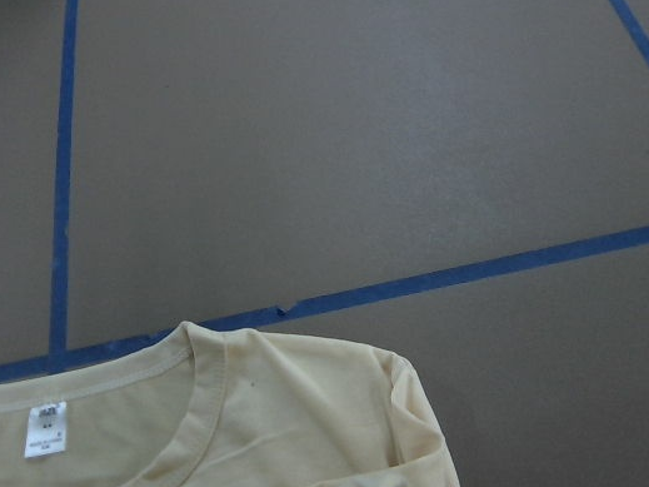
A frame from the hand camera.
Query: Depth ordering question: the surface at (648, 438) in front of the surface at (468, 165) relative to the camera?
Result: Yep
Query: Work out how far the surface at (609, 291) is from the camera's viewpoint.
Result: About 31 centimetres
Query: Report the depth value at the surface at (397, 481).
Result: About 26 centimetres
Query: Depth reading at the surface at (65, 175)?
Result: About 38 centimetres
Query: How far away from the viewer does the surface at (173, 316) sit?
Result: About 33 centimetres
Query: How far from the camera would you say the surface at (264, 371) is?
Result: About 31 centimetres
